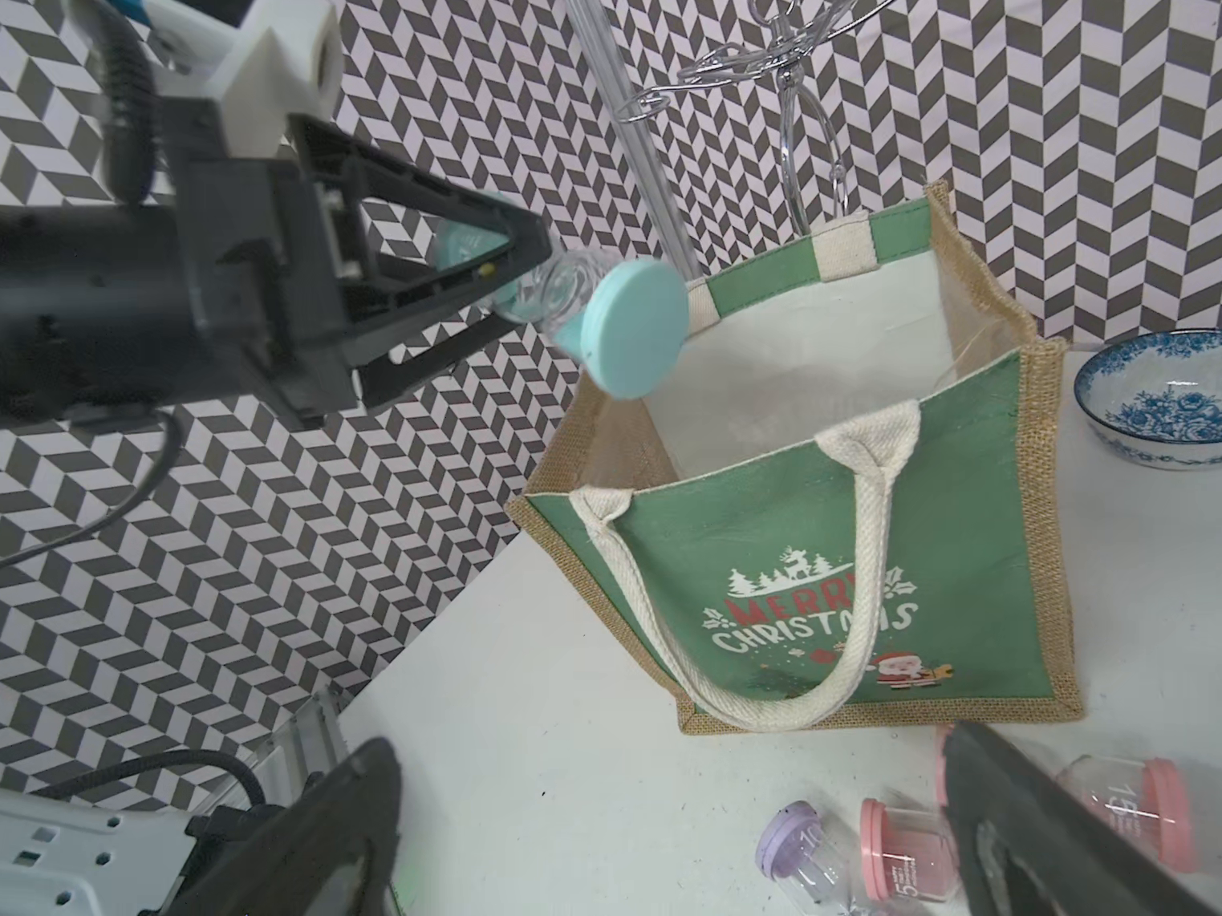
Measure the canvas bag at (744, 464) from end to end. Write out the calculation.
Real span: about 23.6 cm
Edges: (532, 475), (1054, 449)
Span in the image = sqrt((1054 - 532)^2 + (475 - 449)^2) = 523 px
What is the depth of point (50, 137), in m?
0.43
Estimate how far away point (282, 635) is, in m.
0.62
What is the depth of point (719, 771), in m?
0.38
